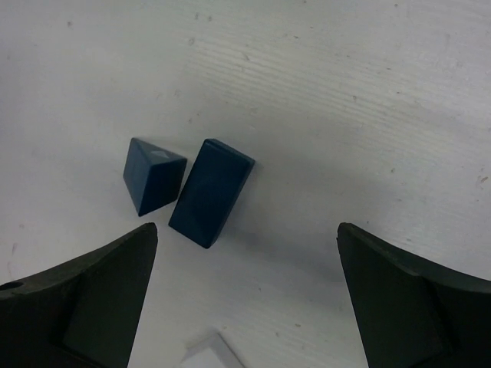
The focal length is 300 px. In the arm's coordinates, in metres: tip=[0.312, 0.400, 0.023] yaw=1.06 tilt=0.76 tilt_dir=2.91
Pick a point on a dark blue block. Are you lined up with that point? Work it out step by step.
Dark blue block: at (220, 170)
Spot straight below the gripper: (262, 211)
Gap right in the picture ≈ -0.023 m
Gap up in the picture ≈ 0.024 m
Picture right, in the arm's axes = (cos(yaw), sin(yaw)) = (cos(1.06), sin(1.06)) = (0.489, 0.872)
Picture up, in the arm's axes = (-sin(yaw), cos(yaw)) = (-0.872, 0.489)
Move = gap right × picture right + gap up × picture up = -0.023 × (0.489, 0.872) + 0.024 × (-0.872, 0.489) = (-0.032, -0.008) m
New position = tip + move = (0.312, 0.400) + (-0.032, -0.008) = (0.280, 0.392) m
Distance to move = √((-0.032)² + (-0.008)²) = 0.033 m
Lined up (within 0.02 m)? 0.033 ≥ 0.02, so no
